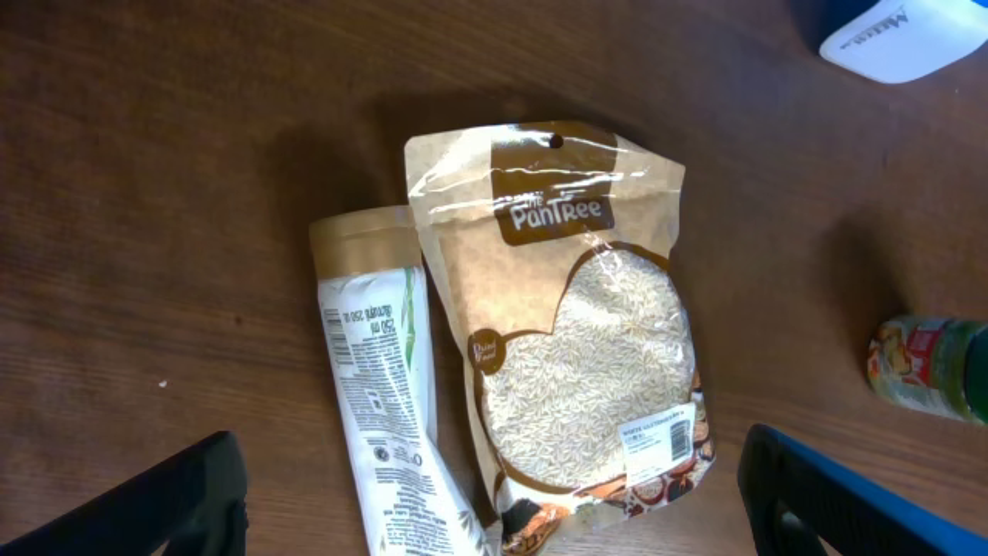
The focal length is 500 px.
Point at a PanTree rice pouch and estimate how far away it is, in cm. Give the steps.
Position in the image: (544, 200)
Endpoints: (530, 124), (634, 514)
Size in pixels = √((634 − 530)² + (514 − 124)²) = 404 px
Real size ≈ 22.2 cm
Distance = focal length × real size / size in pixels = 500 × 22.2 / 404 = 27.5 cm
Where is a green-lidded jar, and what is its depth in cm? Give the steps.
Position in the image: (928, 352)
Endpoints: (926, 410), (932, 318)
Size in pixels = √((932 − 926)² + (410 − 318)²) = 92 px
Real size ≈ 6.2 cm
Distance = focal length × real size / size in pixels = 500 × 6.2 / 92 = 33.7 cm
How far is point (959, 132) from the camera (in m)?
0.399
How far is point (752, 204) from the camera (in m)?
0.334
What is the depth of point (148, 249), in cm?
22.7
